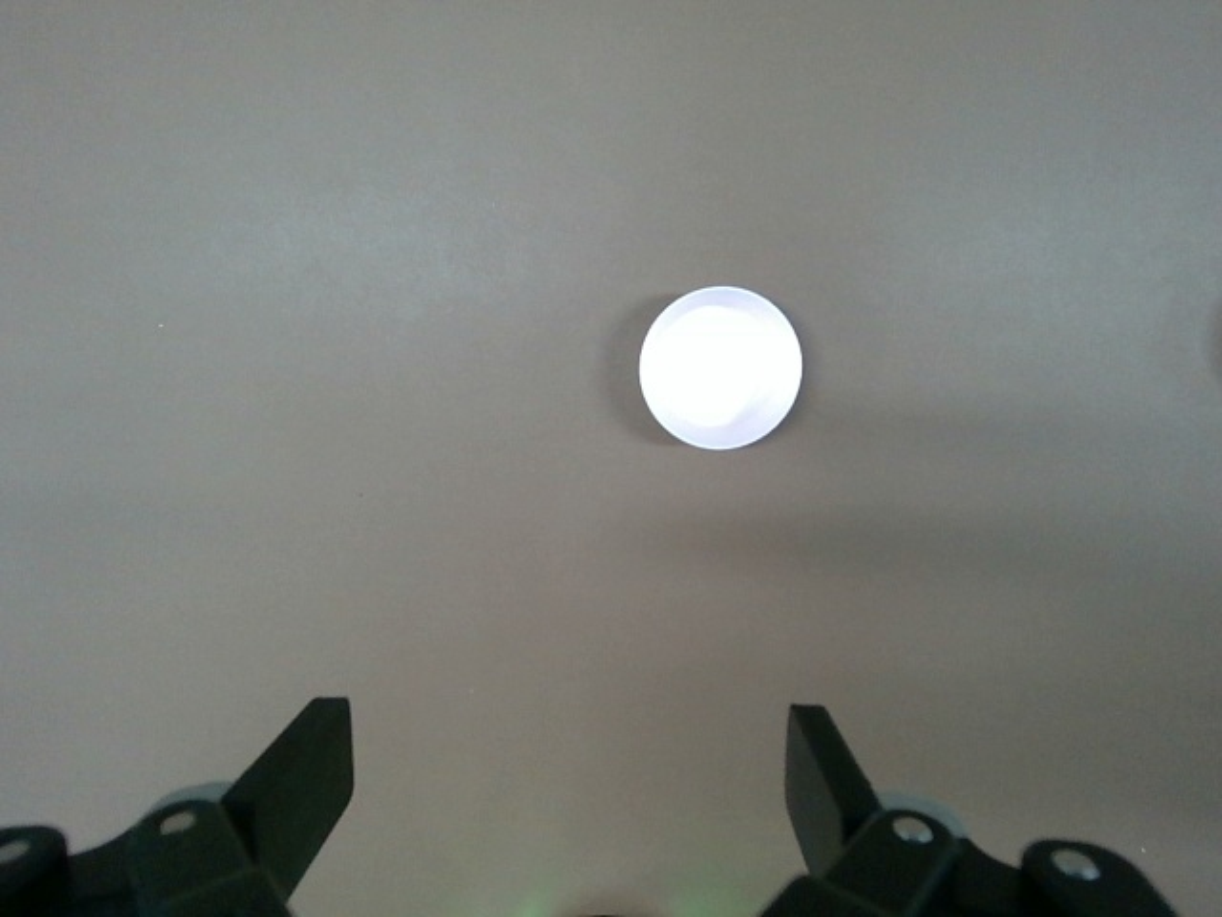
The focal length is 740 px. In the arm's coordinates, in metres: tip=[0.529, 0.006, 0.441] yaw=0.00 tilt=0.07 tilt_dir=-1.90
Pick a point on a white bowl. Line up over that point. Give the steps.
White bowl: pixel (718, 371)
Where the gripper would land: (616, 460)
Error right in the picture ≈ 0.081 m
Error up in the picture ≈ 0.069 m
Picture right, in the arm's axes = (cos(yaw), sin(yaw)) = (cos(0.00), sin(0.00)) = (1.000, 0.000)
Picture up, in the arm's axes = (-sin(yaw), cos(yaw)) = (0.000, 1.000)
Move = error right × picture right + error up × picture up = 0.081 × (1.000, 0.000) + 0.069 × (0.000, 1.000) = (0.081, 0.069) m
Goal = tip + move = (0.529, 0.006) + (0.081, 0.069) = (0.610, 0.075) m
Distance to move = √(0.081² + 0.069²) = 0.106 m
Lined up already (within 0.02 m)? 0.106 ≥ 0.02, so no
